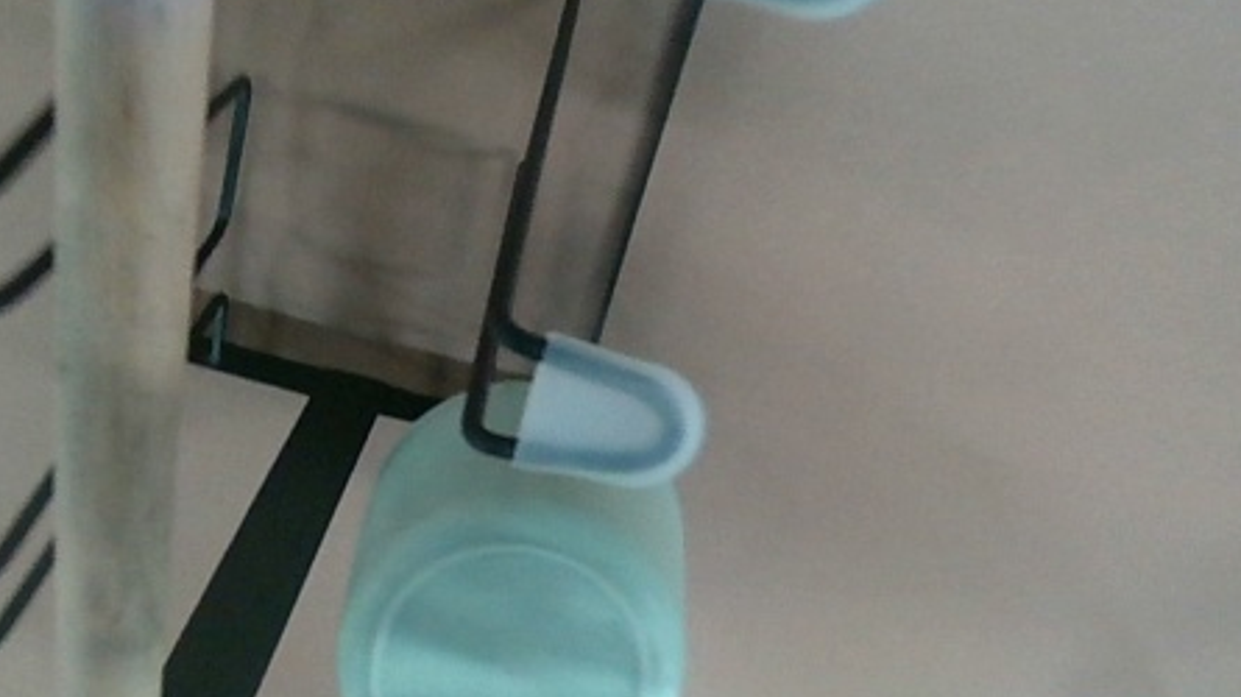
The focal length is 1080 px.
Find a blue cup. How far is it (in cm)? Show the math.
Location: (511, 623)
Edges: (352, 573), (678, 682)
Span in pixels = sqrt((678 - 352)^2 + (682 - 573)^2) = 344 px
Physical span: about 6.9 cm
Depth = focal length * physical span / span in pixels = 1080 * 6.9 / 344 = 21.7 cm
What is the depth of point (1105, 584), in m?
0.35
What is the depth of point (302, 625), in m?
0.39
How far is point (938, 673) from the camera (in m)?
0.38
